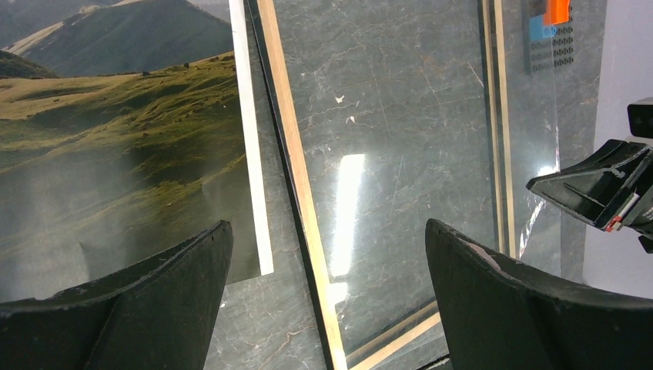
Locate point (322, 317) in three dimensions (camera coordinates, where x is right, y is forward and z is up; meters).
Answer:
(-0.010, 0.338, -0.132)

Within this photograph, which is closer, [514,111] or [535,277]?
[535,277]

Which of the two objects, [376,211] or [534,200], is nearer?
[376,211]

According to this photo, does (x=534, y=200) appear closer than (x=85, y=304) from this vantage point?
No

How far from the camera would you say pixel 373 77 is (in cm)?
36.0

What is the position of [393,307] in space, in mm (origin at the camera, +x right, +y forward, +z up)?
(76, 412, -149)

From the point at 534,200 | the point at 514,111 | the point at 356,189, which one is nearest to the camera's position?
the point at 356,189

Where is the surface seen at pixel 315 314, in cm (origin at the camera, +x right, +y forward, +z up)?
(-1.8, 35.4, -13.6)

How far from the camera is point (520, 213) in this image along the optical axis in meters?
0.541

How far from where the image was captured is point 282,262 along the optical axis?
0.327 m

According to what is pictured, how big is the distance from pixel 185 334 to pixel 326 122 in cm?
26.3

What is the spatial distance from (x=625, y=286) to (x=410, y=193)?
1.941 feet

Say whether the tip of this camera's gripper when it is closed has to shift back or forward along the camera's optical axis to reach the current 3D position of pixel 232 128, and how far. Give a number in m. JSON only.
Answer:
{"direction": "forward", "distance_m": 0.136}

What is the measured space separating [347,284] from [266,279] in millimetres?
98

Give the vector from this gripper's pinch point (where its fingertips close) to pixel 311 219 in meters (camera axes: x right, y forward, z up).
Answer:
(-0.018, 0.167, -0.012)

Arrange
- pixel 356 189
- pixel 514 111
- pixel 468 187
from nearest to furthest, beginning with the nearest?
pixel 356 189
pixel 468 187
pixel 514 111

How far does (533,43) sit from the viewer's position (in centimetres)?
50.2

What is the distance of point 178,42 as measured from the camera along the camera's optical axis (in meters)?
0.256

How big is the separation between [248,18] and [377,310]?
0.338 m

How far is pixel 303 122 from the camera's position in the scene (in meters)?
0.322

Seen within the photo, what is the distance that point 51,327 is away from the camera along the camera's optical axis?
0.173 feet

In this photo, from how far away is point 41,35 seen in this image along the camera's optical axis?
0.216m

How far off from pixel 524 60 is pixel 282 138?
420 mm

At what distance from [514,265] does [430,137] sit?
34.1 centimetres

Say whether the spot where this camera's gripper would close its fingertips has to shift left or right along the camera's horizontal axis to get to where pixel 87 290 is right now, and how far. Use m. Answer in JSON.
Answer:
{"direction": "left", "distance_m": 0.054}

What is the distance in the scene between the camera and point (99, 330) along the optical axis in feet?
0.209

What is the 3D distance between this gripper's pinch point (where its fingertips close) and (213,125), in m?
0.174
